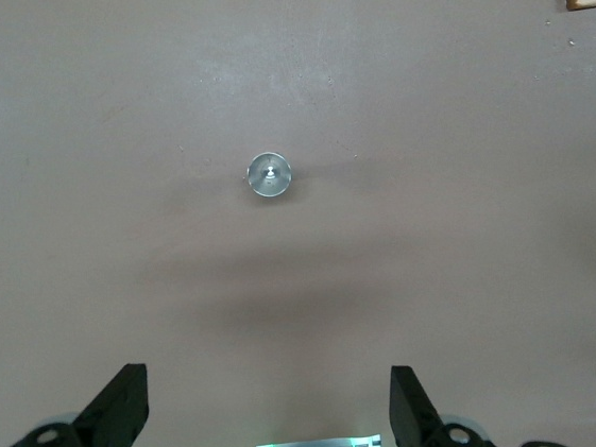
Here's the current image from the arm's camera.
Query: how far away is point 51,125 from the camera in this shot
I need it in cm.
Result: around 53.7 centimetres
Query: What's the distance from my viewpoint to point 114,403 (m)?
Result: around 0.123 metres
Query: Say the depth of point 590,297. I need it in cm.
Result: around 61.4 centimetres
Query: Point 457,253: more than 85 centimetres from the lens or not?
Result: no
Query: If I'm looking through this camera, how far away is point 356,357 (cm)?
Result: around 62.0 centimetres
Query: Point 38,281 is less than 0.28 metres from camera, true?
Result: no
